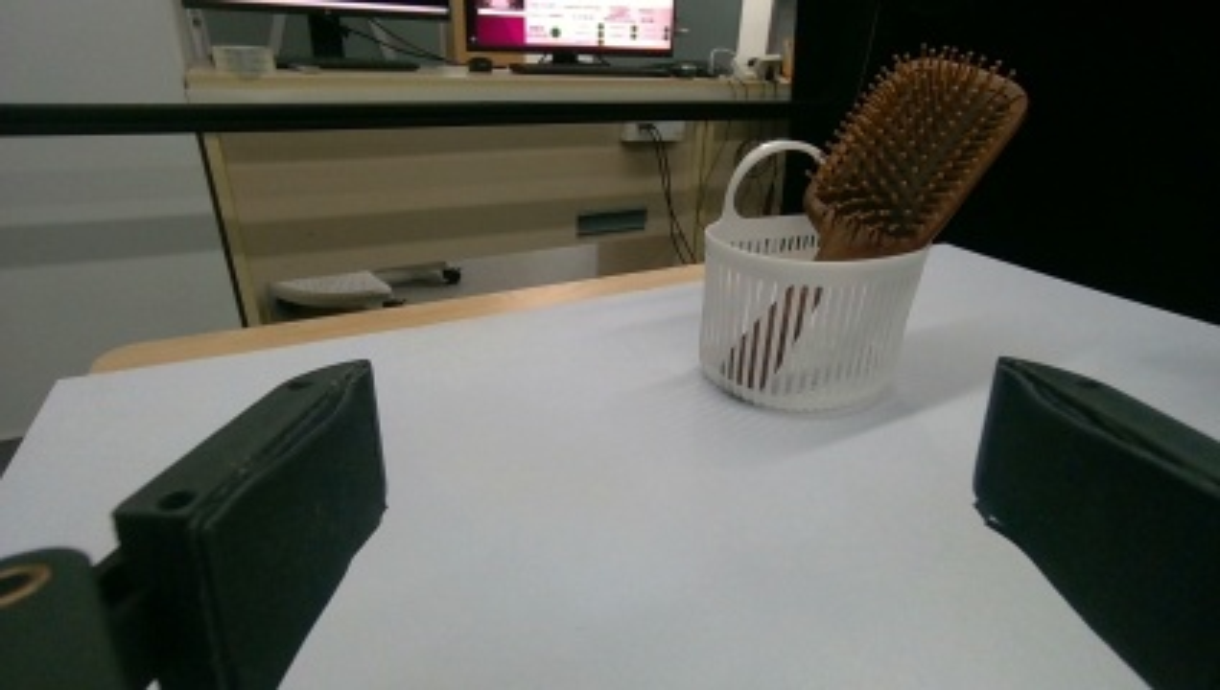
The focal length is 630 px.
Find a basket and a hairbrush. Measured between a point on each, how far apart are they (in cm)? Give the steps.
Basket: pixel (801, 329), depth ≈ 34.1 cm
Hairbrush: pixel (925, 133), depth ≈ 34.7 cm
Offset across the image ≈ 13.1 cm
Depth offset = 34.7 - 34.1 = 0.6 cm
Total distance = sqrt(offset across the image^2 + depth offset^2) = sqrt(13.1^2 + 0.6^2) = 13.1 cm
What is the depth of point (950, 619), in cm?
23.1
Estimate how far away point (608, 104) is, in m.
1.22
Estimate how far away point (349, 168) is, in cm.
132.1
